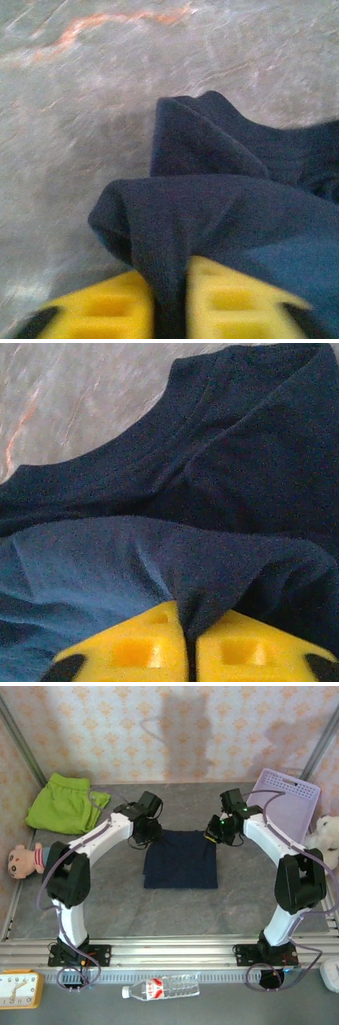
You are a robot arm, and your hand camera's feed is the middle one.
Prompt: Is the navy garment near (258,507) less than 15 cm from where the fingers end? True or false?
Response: True.

